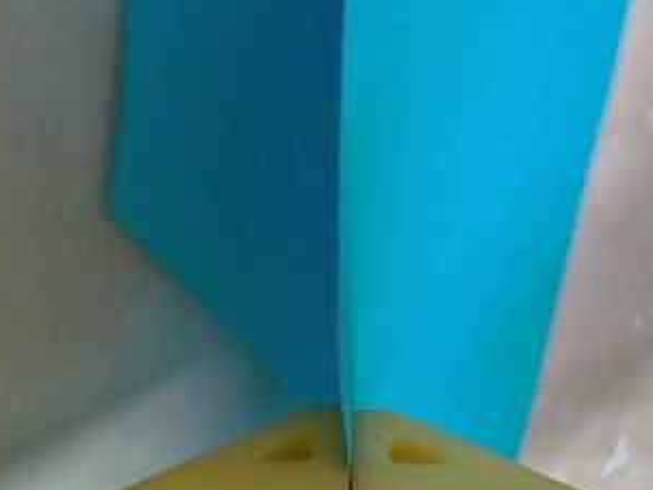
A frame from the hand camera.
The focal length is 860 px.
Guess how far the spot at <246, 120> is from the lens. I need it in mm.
The spot at <246, 120> sits about 80mm away.

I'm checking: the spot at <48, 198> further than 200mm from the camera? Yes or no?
no

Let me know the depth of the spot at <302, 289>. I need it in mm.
The camera is 84mm from the spot at <302, 289>.

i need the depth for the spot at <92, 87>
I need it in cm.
Roughly 8.5cm.

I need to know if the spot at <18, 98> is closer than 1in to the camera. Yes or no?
no

